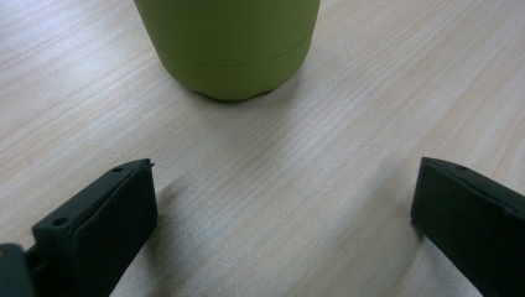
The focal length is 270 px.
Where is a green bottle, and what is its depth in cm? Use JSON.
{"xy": [232, 43], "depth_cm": 8.8}
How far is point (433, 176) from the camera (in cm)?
7.4
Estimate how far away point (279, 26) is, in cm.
8.8
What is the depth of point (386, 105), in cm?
12.0
